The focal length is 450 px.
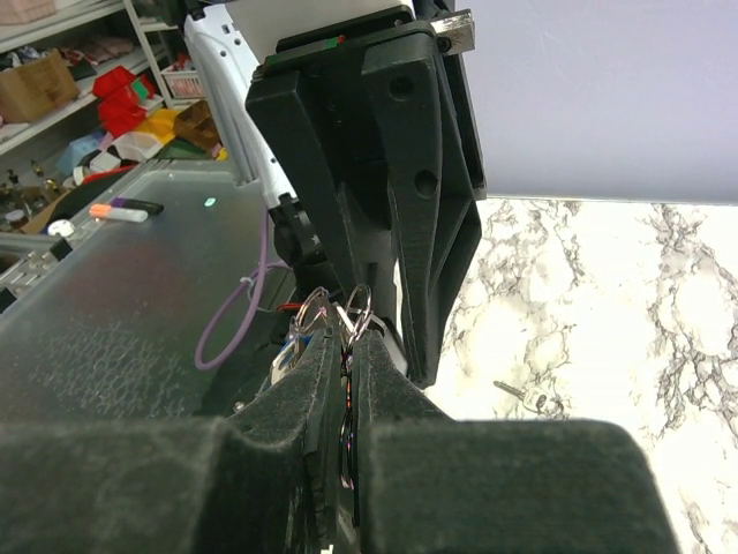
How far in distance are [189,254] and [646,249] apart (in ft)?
2.075

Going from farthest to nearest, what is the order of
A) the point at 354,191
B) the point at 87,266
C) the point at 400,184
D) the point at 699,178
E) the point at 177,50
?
1. the point at 177,50
2. the point at 87,266
3. the point at 699,178
4. the point at 354,191
5. the point at 400,184

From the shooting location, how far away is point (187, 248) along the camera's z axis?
27.41 inches

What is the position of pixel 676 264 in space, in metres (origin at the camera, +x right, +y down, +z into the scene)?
(0.363, -0.018, 0.534)

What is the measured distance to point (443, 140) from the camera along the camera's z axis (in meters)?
0.162

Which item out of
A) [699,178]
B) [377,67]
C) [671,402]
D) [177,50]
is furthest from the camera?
[177,50]

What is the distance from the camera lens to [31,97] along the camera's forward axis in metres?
1.841

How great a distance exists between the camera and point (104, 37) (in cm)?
245.4

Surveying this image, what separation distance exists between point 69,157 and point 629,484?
8.739 feet

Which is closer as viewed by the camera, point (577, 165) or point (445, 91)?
point (445, 91)

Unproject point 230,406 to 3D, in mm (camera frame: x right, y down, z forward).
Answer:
(-148, 131, 468)

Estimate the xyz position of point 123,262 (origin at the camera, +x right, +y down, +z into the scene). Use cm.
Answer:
(-38.5, -2.7, 69.5)

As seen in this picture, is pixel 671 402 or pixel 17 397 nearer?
pixel 671 402

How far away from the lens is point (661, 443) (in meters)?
0.382

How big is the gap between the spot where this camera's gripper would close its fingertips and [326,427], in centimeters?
5.6

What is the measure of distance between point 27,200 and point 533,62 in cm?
216.9

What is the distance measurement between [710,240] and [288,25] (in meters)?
0.607

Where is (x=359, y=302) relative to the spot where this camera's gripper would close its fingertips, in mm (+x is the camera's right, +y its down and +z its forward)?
(1, -11, 23)

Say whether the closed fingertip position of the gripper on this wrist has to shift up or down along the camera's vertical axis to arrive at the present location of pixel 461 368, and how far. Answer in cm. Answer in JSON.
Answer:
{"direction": "down", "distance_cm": 7.2}

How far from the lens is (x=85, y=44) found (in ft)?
7.848

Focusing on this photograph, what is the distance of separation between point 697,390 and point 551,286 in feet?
0.584

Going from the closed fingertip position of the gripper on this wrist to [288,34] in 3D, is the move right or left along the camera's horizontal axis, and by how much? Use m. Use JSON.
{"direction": "left", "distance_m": 0.022}

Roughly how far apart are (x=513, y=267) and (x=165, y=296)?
1.533 ft

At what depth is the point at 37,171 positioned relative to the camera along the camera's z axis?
6.596 feet

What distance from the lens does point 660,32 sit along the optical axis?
0.543 metres

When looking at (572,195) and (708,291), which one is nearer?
(708,291)

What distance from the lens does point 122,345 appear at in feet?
1.833
